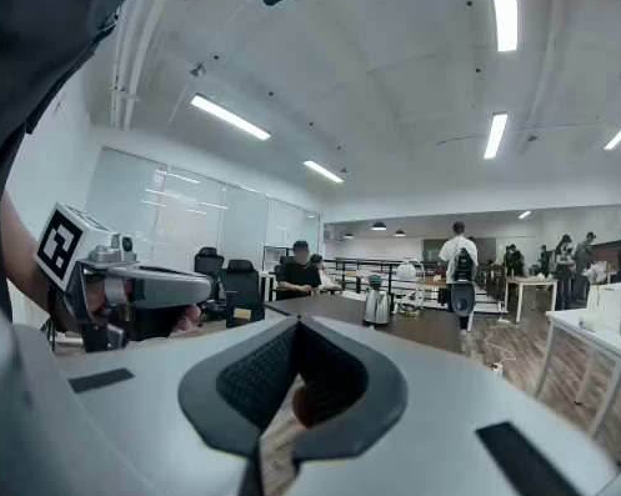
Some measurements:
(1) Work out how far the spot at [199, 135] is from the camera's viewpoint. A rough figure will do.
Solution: Estimated at 2.8m.
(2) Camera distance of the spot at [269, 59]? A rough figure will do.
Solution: I'd say 1.9m.
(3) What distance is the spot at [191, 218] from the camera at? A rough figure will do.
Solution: It's about 2.9m away.
